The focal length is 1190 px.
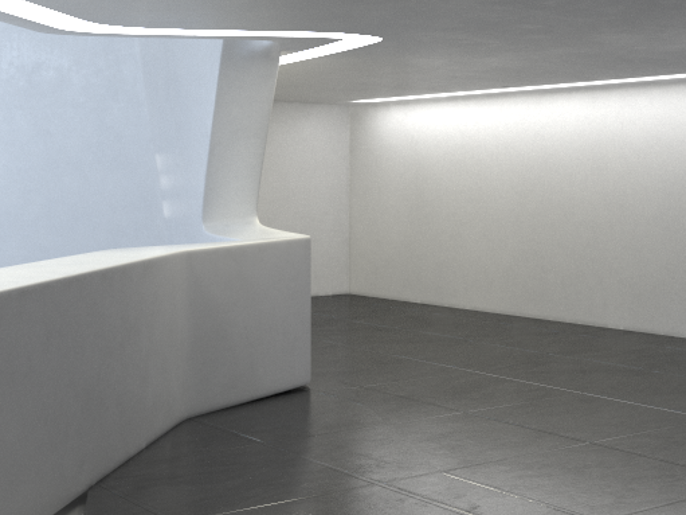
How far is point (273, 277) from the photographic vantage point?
43.0 ft

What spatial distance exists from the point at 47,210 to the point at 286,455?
936cm

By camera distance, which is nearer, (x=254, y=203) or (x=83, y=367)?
(x=83, y=367)

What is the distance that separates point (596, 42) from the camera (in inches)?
500

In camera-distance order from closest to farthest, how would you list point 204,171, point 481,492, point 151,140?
point 481,492, point 204,171, point 151,140

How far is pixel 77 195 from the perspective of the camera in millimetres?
18246

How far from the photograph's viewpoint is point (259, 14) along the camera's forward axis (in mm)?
10407

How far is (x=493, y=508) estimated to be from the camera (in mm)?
8714

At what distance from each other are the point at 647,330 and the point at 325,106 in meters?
8.66

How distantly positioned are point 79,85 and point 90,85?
0.69 ft

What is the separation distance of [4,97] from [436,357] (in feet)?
26.6

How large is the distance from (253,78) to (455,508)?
7.01 metres

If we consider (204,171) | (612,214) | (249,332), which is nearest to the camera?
(249,332)

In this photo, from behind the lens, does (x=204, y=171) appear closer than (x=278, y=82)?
Yes

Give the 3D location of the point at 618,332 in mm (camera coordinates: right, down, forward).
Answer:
(4247, 1160, 18242)

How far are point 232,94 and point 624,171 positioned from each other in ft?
23.2

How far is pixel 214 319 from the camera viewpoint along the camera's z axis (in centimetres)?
1234

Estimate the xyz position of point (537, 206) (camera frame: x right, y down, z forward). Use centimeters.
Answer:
(330, -86, 1999)

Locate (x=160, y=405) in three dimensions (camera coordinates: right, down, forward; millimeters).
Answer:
(-1675, 1354, 11225)

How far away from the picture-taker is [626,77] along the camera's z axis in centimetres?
1692

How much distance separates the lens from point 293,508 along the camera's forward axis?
879cm

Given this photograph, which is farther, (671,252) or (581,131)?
(581,131)

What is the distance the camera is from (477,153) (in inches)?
833
